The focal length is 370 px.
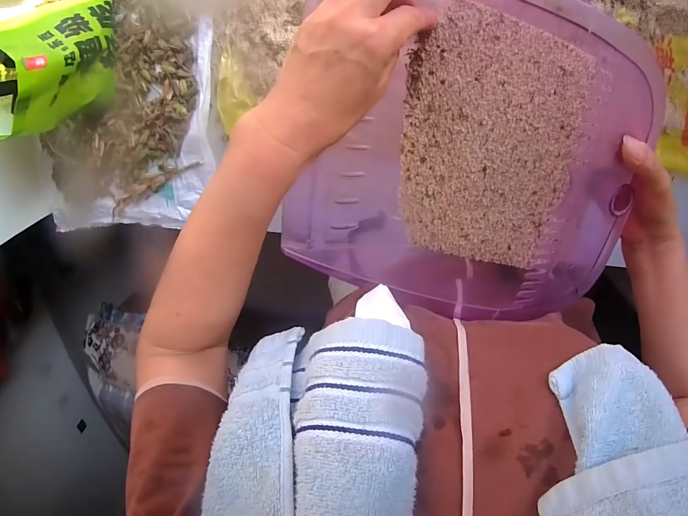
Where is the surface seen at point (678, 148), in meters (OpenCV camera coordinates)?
(0.519, -0.169, 0.389)

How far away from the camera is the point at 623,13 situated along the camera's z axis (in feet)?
1.07

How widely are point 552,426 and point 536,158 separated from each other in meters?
0.19

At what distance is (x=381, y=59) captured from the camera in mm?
181

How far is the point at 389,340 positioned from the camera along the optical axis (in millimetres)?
191

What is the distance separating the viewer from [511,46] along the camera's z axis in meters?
0.21

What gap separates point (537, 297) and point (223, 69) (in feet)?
1.58

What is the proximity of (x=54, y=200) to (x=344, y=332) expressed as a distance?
0.81 metres

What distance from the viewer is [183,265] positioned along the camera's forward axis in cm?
23.8

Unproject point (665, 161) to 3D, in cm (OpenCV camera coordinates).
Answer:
(49.6, -14.8, 40.5)

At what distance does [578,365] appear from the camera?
0.542 ft

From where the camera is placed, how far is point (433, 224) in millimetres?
307

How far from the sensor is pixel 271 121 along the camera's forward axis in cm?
20.4

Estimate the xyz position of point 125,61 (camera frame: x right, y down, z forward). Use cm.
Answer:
(-37.0, -31.1, 47.2)

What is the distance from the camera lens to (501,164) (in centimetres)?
25.7
